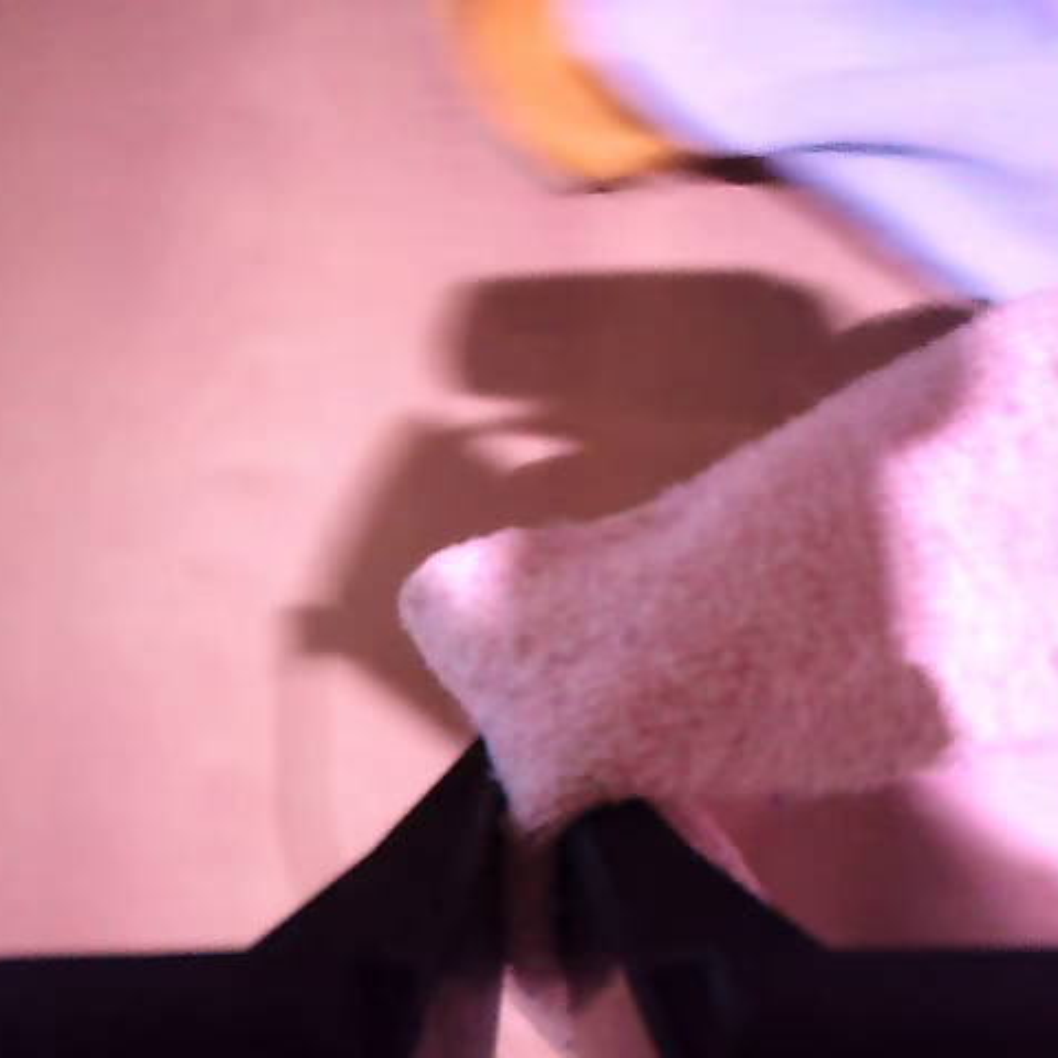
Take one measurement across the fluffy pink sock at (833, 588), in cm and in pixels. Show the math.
Physical size ≈ 5.1 cm
Opposite edges: (767, 437), (913, 770)
Apparent size = √((913 − 767)² + (770 − 437)²) = 364 px
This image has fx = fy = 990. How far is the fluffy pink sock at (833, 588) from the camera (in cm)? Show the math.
Depth = focal length × physical size ÷ apparent size = 990 × 5.1 ÷ 364 = 13.9 cm
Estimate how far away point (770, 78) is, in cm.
18.7
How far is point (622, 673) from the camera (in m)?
0.12
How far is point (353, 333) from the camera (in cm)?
27.6
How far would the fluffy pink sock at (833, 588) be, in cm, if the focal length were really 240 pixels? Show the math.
Depth = focal length × physical size ÷ apparent size = 240 × 5.1 ÷ 364 = 3.4 cm
